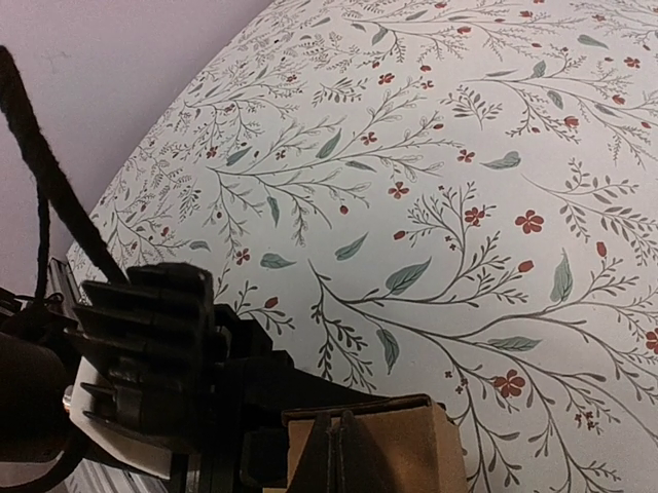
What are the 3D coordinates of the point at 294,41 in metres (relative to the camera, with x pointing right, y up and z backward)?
(-0.050, 0.282, -0.430)

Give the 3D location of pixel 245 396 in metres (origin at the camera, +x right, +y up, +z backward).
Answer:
(-0.030, -0.054, -0.114)

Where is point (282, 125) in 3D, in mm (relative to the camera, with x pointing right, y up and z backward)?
(-49, 120, -339)

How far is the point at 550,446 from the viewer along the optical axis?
131 millimetres

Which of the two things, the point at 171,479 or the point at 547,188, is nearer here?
the point at 171,479

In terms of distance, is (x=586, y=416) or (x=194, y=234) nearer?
(x=586, y=416)

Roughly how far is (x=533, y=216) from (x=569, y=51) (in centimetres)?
18.2

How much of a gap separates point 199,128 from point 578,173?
1.381 ft

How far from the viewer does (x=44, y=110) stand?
399 mm

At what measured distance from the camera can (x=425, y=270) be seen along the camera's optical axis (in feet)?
0.675

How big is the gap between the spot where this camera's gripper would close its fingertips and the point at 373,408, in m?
0.012

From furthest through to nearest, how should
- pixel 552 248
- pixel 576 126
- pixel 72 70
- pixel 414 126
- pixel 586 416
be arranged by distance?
1. pixel 72 70
2. pixel 414 126
3. pixel 576 126
4. pixel 552 248
5. pixel 586 416

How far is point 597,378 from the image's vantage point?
13.4 cm

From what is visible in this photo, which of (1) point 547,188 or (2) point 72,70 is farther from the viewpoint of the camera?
(2) point 72,70

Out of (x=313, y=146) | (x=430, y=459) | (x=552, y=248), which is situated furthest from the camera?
(x=313, y=146)

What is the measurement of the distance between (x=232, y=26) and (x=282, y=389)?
702 mm

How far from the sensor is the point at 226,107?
1.363 feet

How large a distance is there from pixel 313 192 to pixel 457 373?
0.172 metres

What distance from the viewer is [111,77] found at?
46.4cm

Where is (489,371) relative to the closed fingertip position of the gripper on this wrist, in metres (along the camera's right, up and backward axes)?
(0.083, -0.014, -0.070)

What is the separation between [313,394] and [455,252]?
126 millimetres

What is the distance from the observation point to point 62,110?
42.2 cm

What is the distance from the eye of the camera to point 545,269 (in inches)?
6.79

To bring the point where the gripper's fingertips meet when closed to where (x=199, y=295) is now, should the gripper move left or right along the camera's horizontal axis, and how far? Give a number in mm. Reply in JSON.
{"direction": "left", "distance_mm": 26}

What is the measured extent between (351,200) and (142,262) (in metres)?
0.241

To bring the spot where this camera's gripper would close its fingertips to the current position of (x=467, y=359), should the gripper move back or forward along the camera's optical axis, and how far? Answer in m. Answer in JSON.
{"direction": "forward", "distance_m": 0.078}

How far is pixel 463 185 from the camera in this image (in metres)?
0.220
